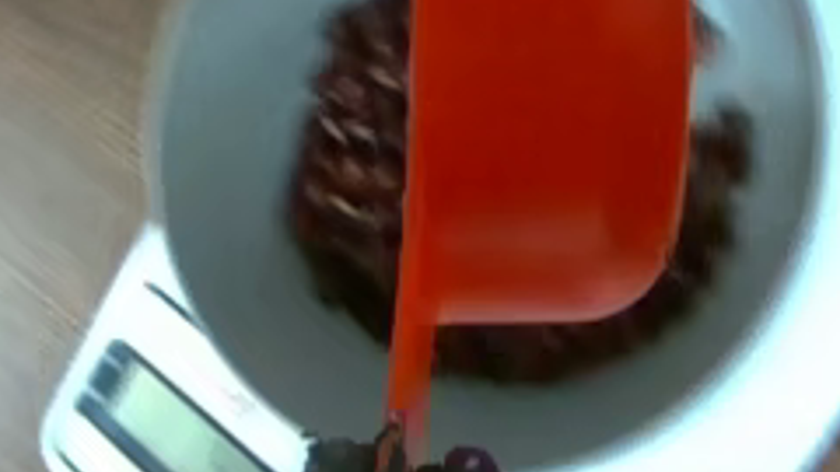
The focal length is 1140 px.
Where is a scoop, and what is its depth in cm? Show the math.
Location: (551, 57)
Edges: (411, 133), (683, 150)
Apparent size = √((683 - 411)² + (150 - 133)²) = 273 px
True size ≈ 2.6 cm
Depth = focal length × true size / apparent size = 1140 × 2.6 / 273 = 10.9 cm
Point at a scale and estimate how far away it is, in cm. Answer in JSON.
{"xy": [176, 456], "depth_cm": 27.8}
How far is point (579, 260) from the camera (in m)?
0.105
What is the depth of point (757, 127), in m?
0.214
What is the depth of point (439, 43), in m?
0.103
